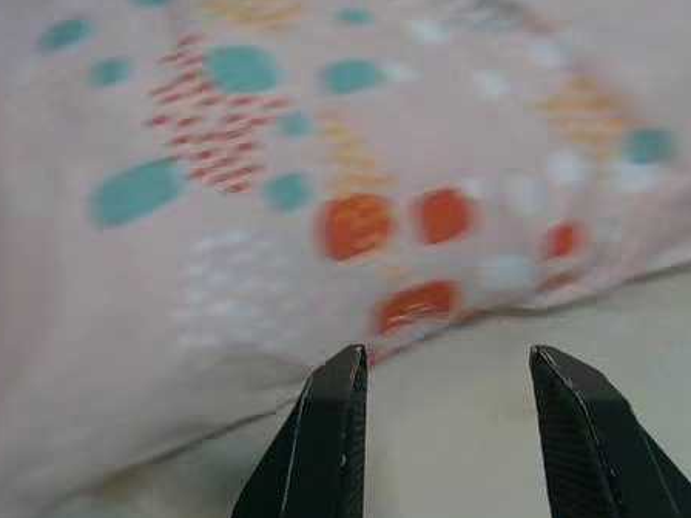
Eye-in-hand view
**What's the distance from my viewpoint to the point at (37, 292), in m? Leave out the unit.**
0.260

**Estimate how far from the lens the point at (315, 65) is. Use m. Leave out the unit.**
0.286

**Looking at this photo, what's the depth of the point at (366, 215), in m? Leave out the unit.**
0.271

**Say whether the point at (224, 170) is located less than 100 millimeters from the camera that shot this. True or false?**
False.

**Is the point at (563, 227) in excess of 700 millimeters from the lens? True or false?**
False.

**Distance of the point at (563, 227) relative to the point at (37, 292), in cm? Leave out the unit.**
23.2

